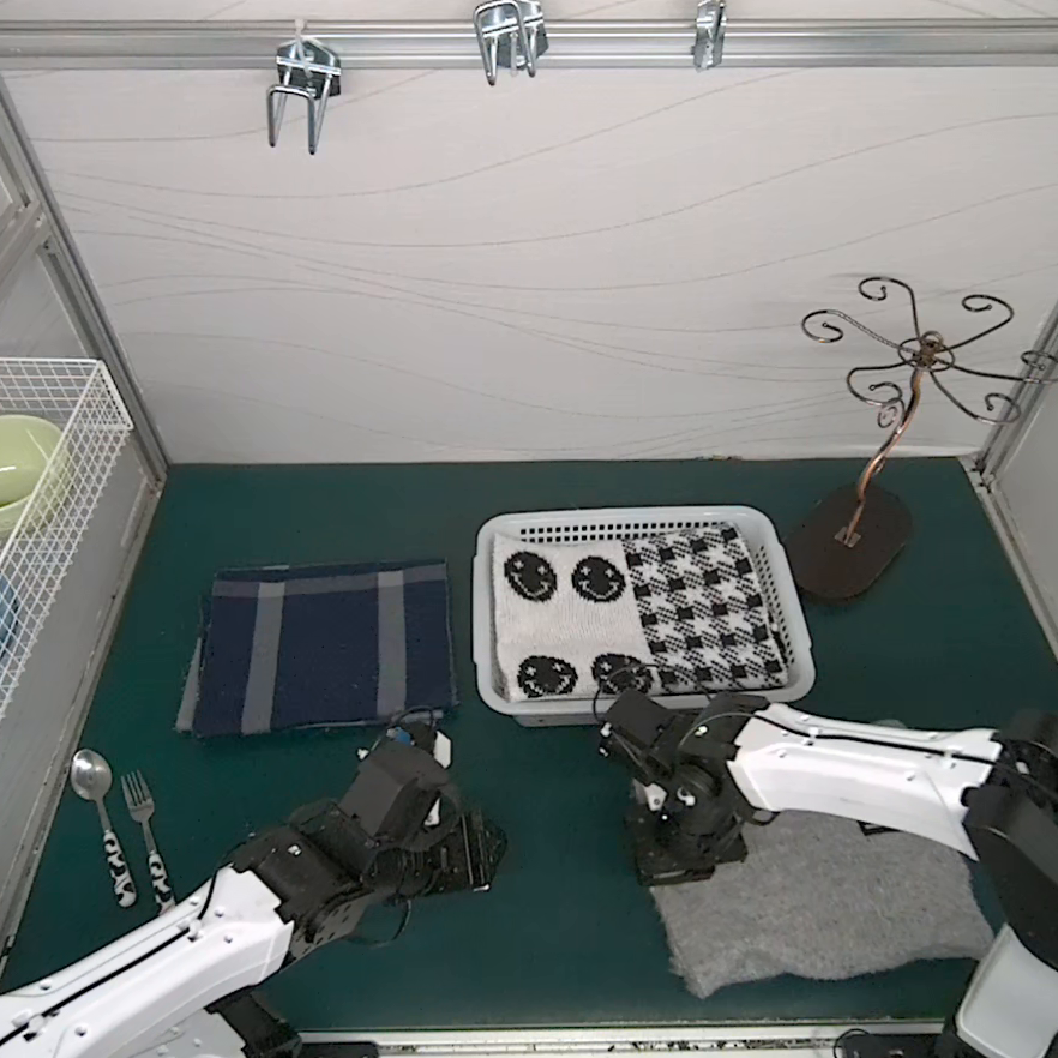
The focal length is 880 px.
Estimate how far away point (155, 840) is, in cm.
88.6
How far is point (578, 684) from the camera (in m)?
0.881
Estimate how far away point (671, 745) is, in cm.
70.9
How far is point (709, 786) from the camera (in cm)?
64.1
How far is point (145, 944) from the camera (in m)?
0.512
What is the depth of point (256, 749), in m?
0.953
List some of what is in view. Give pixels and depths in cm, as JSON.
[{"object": "navy striped folded scarf", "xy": [277, 647], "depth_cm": 101.3}, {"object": "copper wire jewelry stand", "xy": [848, 542], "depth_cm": 112.4}, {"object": "metal fork", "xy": [138, 799], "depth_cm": 91.9}]
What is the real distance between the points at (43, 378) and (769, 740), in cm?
68.5
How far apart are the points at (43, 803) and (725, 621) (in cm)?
78.0
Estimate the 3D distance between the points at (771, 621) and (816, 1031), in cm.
39.1
